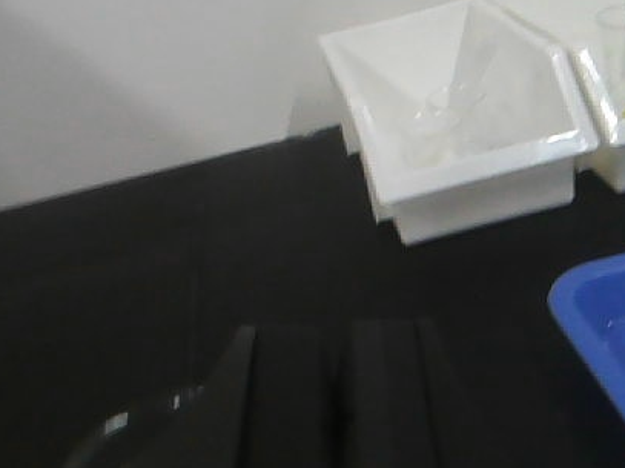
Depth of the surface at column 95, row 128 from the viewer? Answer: The depth is 76.5 cm.
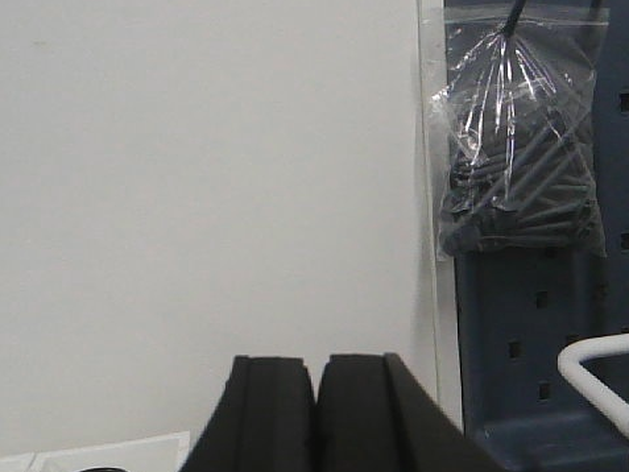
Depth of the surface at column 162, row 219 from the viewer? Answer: The depth is 71.9 cm.
